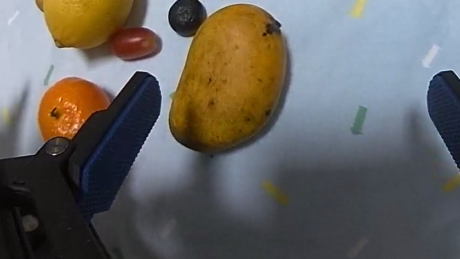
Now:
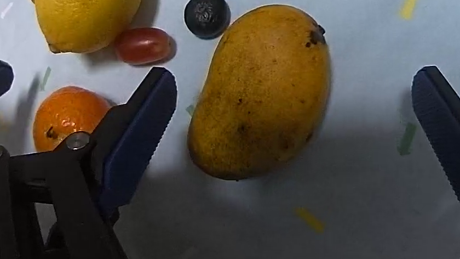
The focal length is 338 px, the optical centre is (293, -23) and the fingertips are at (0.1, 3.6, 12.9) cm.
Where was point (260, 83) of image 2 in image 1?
[226, 65]
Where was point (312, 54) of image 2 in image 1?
[268, 42]
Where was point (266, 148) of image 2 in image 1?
[232, 120]
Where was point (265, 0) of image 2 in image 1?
[233, 1]
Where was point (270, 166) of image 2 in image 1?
[235, 137]
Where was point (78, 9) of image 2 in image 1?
[81, 9]
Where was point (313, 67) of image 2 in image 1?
[269, 52]
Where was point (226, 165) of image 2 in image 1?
[199, 136]
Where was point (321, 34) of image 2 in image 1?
[277, 27]
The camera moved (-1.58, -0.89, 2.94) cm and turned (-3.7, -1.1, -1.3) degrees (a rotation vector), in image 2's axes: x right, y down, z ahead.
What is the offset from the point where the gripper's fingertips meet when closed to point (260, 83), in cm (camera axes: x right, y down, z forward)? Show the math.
In image 1: (226, 65)
Lens distortion: small
With the camera's turn undone = (226, 65) rotated by (3.7, 1.1, 1.3) degrees = (232, 40)
Disparity in y = 40 − 83 = -43 px
Pixels from centre = 40 − (-23) = 63 px
Depth = (focal length × move down − pixels from centre × move ahead) / disparity = (338 × (-0.89) − 63 × 2.94) / (-43) = (-300.82 − 185.22) / (-43) = -486.04 / (-43) = 11.3 cm
Right of the camera ≈ -1.1 cm
Down from the camera ≈ 3.7 cm
From the fingertips = (right, down, depth) − fingertips = (-1.1, 3.7, 11.3) − (0.1, 3.6, 12.9) = (-1.2, 0.1, -1.6) cm
Between the fingers? yes
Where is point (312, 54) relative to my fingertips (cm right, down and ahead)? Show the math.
In image 1: (268, 42)
Lens distortion: small
With the camera's turn undone = (268, 42) rotated by (3.7, 1.1, 1.3) degrees = (274, 19)
Disparity in x = 274 − 312 = -38 px
Pixels from centre = 274 − 293 = -19 px
Depth = (focal length × move right − pixels from centre × move ahead) / disparity = (338 × (-1.58) − (-19) × 2.94) / (-38) = (-534.04 − (-55.86)) / (-38) = -478.18 / (-38) = 12.6 cm
Right of the camera = (x − centre x) × depth / focal length = (312 − 293) × 12.6 / 338 = 0.7 cm
Down from the camera = (y − centre y) × depth / focal length = (54 − (-23)) × 12.6 / 338 = 2.9 cm
From the fingertips = (right, down, depth) − fingertips = (0.7, 2.9, 12.6) − (0.1, 3.6, 12.9) = (0.6, -0.7, -0.3) cm
Between the fingers? yes
